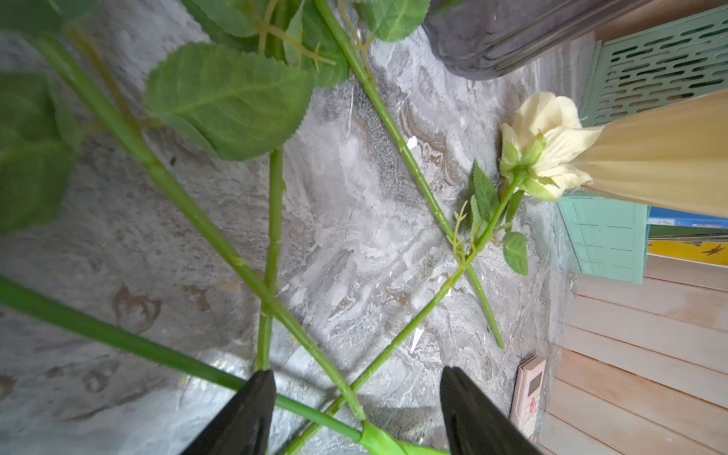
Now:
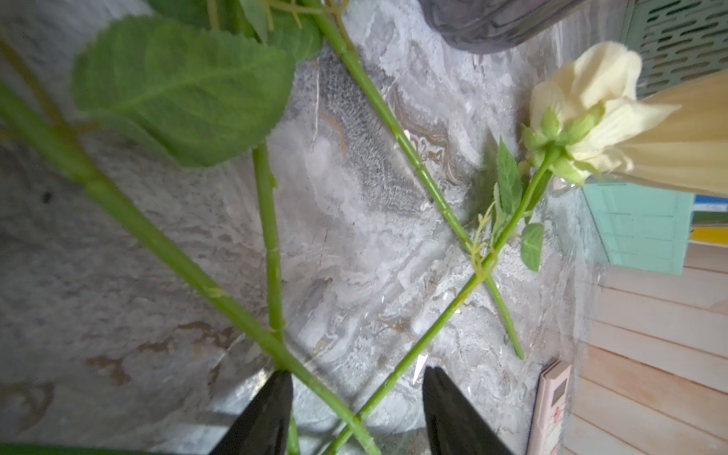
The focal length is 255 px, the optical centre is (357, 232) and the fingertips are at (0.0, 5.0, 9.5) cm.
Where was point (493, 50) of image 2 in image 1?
[483, 77]
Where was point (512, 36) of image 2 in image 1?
[499, 68]
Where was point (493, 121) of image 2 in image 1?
[481, 134]
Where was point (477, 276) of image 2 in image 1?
[462, 267]
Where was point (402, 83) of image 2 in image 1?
[413, 99]
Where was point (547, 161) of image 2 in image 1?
[516, 180]
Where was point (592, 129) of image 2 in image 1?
[542, 151]
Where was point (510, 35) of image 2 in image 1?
[497, 67]
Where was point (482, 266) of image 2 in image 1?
[465, 260]
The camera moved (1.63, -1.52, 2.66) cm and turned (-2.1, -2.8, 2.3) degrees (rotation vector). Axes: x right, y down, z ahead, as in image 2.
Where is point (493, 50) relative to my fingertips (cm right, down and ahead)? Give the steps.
Match in image 1: (483, 77)
Lens distortion: small
With the camera's turn undone = (483, 77) rotated by (2.1, 2.8, -2.3) degrees = (495, 54)
Disparity in y = 54 - 50 = 4 px, too small to triangulate
Depth: about 13.5 cm
Right of the camera: about 7.2 cm
Down from the camera: about -9.0 cm
From the fingertips = (right, down, depth) - fingertips = (7.2, -9.0, 13.5) - (0.0, 5.0, 9.5) = (7.2, -14.0, 4.0) cm
Between the fingers? no
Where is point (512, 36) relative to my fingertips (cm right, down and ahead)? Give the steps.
Match in image 1: (499, 68)
Lens distortion: small
With the camera's turn undone = (499, 68) rotated by (2.1, 2.8, -2.3) degrees = (512, 43)
Disparity in y = 43 - 36 = 7 px, too small to triangulate
Depth: about 12.7 cm
Right of the camera: about 7.7 cm
Down from the camera: about -9.1 cm
From the fingertips = (right, down, depth) - fingertips = (7.7, -9.1, 12.7) - (0.0, 5.0, 9.5) = (7.7, -14.1, 3.2) cm
Between the fingers? no
